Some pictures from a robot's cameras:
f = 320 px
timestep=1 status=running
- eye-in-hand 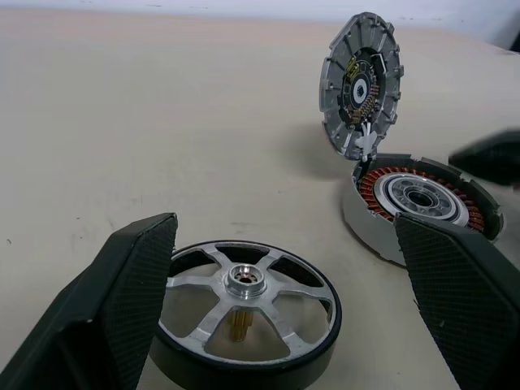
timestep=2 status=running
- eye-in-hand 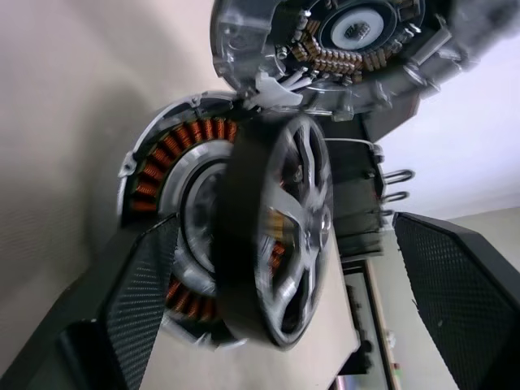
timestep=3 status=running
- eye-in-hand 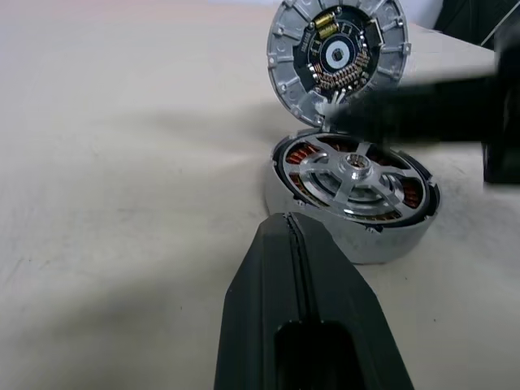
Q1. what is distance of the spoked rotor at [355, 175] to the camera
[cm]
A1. 16.8

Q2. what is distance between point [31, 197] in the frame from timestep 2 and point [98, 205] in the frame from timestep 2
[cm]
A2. 1.9

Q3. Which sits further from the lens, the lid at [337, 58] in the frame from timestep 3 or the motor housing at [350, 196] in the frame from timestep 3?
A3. lid

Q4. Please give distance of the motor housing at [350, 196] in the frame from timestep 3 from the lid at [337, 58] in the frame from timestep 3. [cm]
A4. 9.2

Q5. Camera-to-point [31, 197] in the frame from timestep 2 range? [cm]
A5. 8.9

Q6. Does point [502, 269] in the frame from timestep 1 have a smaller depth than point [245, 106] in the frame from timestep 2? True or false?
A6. true

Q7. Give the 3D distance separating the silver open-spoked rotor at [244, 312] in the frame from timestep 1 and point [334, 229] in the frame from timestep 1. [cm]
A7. 9.4

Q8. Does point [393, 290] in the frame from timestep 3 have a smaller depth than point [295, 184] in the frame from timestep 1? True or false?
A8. true

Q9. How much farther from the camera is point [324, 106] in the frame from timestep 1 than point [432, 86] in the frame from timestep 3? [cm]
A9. 5.8

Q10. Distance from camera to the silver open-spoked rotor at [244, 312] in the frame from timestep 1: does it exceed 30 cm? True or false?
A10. false

